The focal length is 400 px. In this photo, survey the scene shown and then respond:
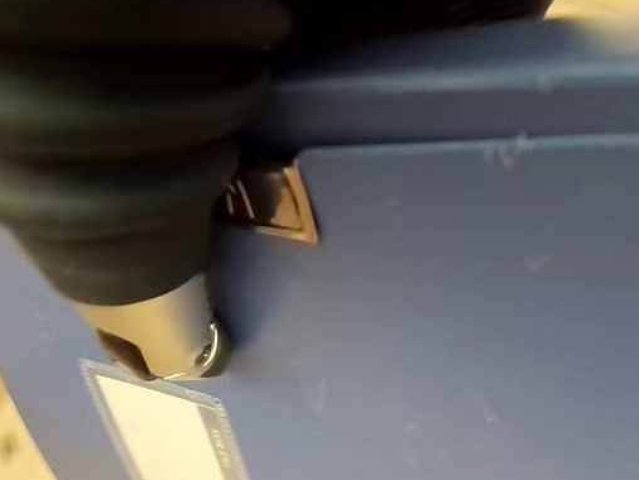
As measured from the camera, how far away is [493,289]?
0.082 metres

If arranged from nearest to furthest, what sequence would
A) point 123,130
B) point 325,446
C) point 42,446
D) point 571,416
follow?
point 123,130
point 571,416
point 325,446
point 42,446

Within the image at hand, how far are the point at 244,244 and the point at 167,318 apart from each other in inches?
1.01

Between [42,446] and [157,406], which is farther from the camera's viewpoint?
[42,446]

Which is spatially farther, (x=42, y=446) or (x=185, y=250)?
(x=42, y=446)

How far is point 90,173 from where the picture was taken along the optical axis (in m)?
0.069

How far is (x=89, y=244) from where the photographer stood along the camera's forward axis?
0.077m

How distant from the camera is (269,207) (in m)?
0.090

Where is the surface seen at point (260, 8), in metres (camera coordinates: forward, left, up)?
(0.069, 0.010, 0.039)

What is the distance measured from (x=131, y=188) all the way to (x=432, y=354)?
0.072m

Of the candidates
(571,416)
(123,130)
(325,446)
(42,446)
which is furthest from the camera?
(42,446)

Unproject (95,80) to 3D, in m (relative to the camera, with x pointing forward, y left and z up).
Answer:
(0.061, 0.034, 0.024)

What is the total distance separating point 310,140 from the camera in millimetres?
83

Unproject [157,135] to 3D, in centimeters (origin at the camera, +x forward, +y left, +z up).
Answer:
(6.8, 2.8, 1.8)

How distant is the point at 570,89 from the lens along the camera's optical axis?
0.066 meters

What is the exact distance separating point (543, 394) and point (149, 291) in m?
0.088

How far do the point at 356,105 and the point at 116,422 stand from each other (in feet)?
0.477

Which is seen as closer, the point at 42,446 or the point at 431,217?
the point at 431,217

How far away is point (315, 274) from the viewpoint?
95 mm

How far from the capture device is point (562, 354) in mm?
82

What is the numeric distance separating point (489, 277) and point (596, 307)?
0.019 meters

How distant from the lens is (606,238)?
7.2 cm

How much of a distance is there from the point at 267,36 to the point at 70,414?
163 mm
